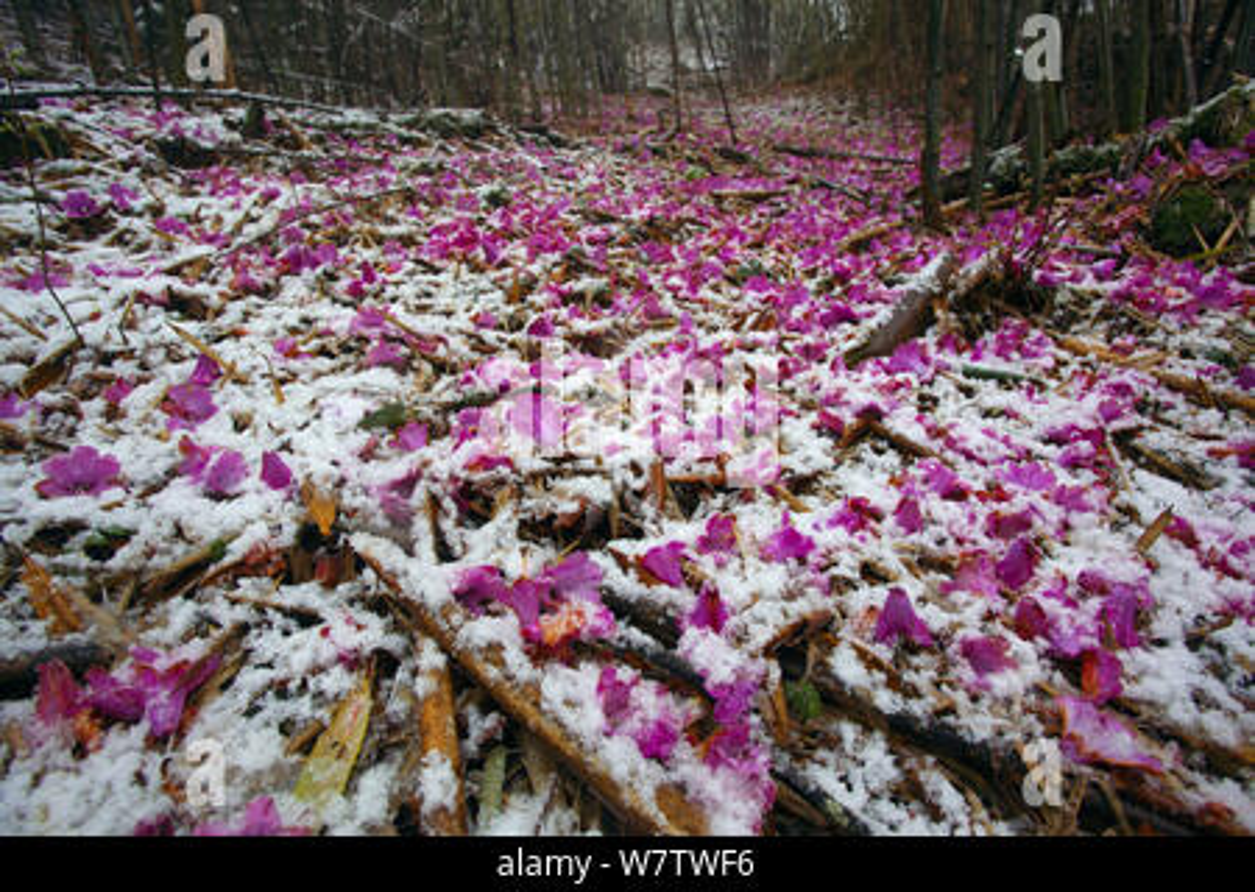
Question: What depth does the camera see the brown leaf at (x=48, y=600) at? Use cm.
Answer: roughly 45.6 cm

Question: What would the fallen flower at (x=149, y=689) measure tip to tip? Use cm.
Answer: roughly 8.2 cm

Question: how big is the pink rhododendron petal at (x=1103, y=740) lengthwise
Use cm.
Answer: roughly 7.1 cm

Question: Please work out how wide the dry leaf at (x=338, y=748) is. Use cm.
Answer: roughly 2.5 cm

